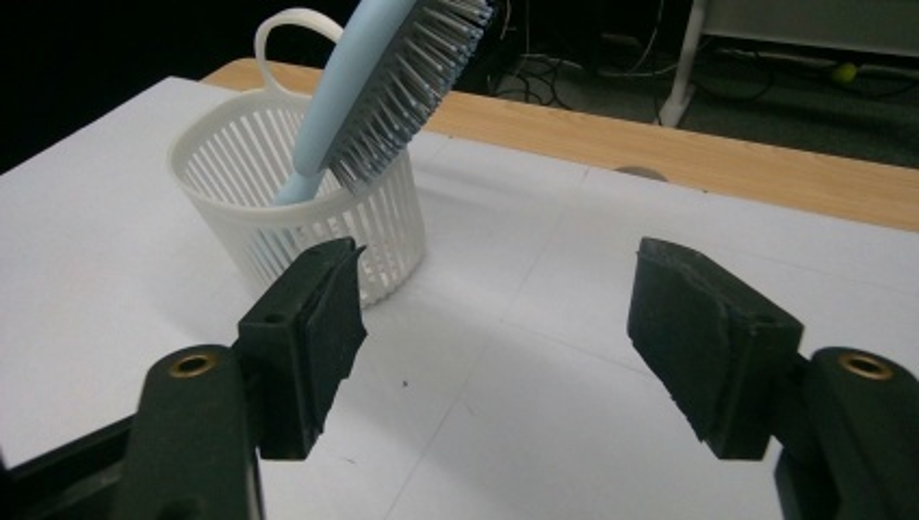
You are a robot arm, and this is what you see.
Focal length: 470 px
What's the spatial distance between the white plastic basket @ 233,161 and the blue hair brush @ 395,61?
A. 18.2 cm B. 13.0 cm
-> A. 18.2 cm
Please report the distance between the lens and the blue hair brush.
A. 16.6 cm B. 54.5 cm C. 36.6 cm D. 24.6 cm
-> A. 16.6 cm
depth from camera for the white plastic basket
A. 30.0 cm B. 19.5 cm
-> A. 30.0 cm
